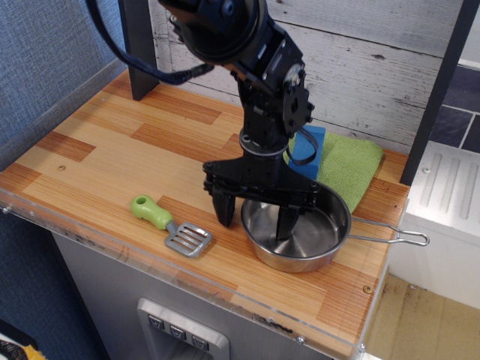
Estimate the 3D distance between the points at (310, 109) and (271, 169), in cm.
5.7
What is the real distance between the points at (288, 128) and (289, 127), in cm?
0.1
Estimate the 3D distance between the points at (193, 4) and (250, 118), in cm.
14.2
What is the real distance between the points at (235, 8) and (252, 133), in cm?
13.6
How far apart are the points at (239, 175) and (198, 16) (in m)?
0.198
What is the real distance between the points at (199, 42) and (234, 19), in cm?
2.4
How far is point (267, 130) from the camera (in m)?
0.339
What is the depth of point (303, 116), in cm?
34.8
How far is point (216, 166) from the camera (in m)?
0.400
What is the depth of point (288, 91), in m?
0.304
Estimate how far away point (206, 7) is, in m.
0.207
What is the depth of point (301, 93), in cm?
32.3
